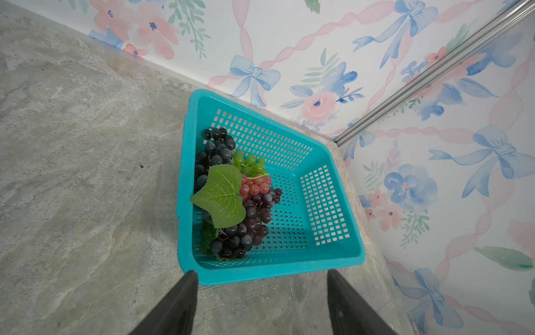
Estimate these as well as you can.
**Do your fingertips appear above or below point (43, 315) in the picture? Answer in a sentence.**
The fingertips appear above point (43, 315) in the picture.

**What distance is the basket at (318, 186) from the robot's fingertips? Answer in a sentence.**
The basket at (318, 186) is located 0.390 m from the end effector's fingertips.

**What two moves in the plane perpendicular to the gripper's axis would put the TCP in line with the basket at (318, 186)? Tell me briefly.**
You'd move 0.135 m to the right and 0.151 m down.

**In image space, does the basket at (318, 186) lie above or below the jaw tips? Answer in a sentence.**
In the picture, the basket at (318, 186) is above the jaw tips.

